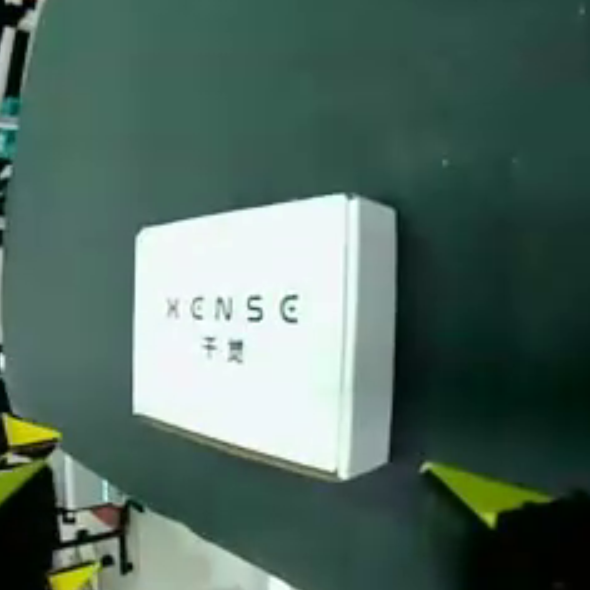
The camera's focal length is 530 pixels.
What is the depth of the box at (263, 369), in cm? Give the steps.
True span ≈ 14.7 cm
Edge pixels: (263, 208), (263, 458)
Apparent span = 458 − 208 = 250 px
Distance from the camera = focal length × true span / apparent span = 530 × 14.7 / 250 = 31.2 cm
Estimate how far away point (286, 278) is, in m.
0.29
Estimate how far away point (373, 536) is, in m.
0.28
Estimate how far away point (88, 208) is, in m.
0.57
